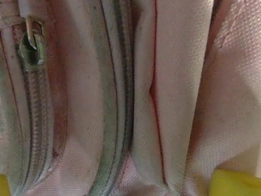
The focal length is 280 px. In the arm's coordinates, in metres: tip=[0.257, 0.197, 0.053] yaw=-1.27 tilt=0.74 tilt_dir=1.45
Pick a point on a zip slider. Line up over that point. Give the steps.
Zip slider: at (32, 47)
Spot straight below the gripper: (138, 166)
Gap right in the picture ≈ -0.028 m
Gap up in the picture ≈ 0.047 m
Picture right, in the arm's axes = (cos(yaw), sin(yaw)) = (cos(-1.27), sin(-1.27)) = (0.296, -0.955)
Picture up, in the arm's axes = (-sin(yaw), cos(yaw)) = (0.955, 0.296)
Move = gap right × picture right + gap up × picture up = -0.028 × (0.296, -0.955) + 0.047 × (0.955, 0.296) = (0.037, 0.041) m
New position = tip + move = (0.257, 0.197) + (0.037, 0.041) = (0.294, 0.238) m
Distance to move = √(0.037² + 0.041²) = 0.055 m
Lined up already (within 0.02 m)? 0.055 ≥ 0.02, so no
